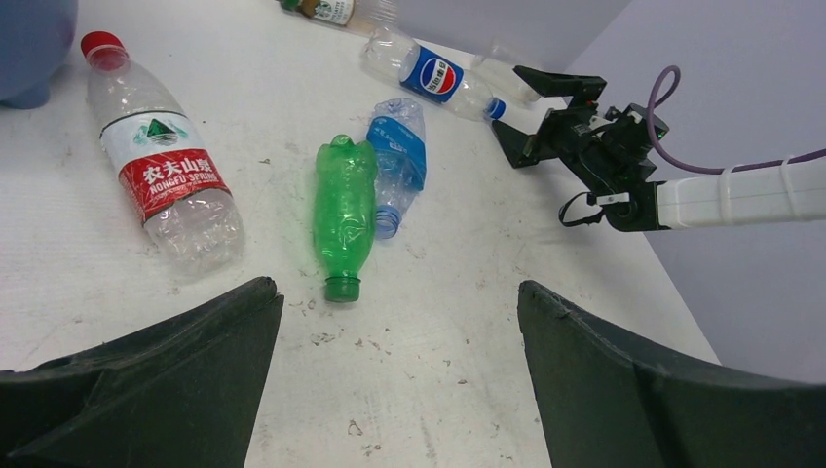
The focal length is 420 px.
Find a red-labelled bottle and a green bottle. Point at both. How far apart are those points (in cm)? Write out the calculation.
Red-labelled bottle: at (173, 184), depth: about 31.7 cm
Green bottle: at (345, 160), depth: about 40.3 cm
Difference across the image: about 12.2 cm
Depth difference = 40.3 - 31.7 = 8.6 cm
Straight-line distance = sqrt(difference across the image^2 + depth difference^2) = sqrt(12.2^2 + 8.6^2) = 14.9 cm
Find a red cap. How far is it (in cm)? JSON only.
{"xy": [98, 38], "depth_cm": 35.7}
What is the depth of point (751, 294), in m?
0.672
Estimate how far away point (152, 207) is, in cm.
31.0
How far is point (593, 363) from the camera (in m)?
0.086
